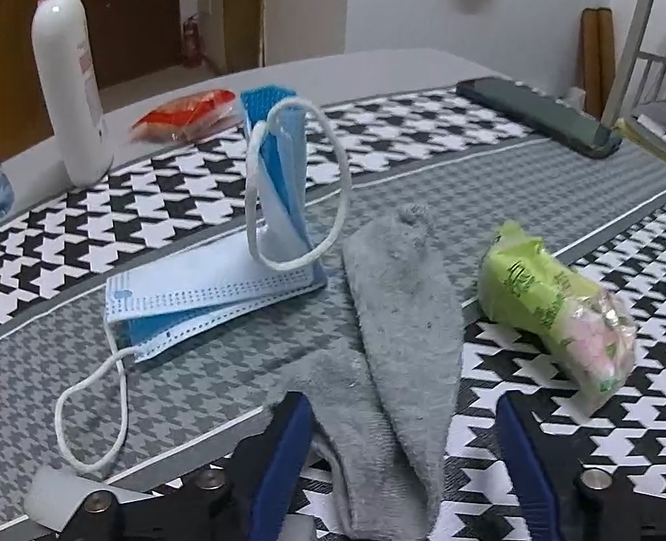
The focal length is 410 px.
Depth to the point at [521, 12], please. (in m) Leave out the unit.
1.385
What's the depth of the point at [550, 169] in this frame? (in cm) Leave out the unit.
27.1
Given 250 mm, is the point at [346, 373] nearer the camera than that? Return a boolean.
True
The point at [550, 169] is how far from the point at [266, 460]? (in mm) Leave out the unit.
284
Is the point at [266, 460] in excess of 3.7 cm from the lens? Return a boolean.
True
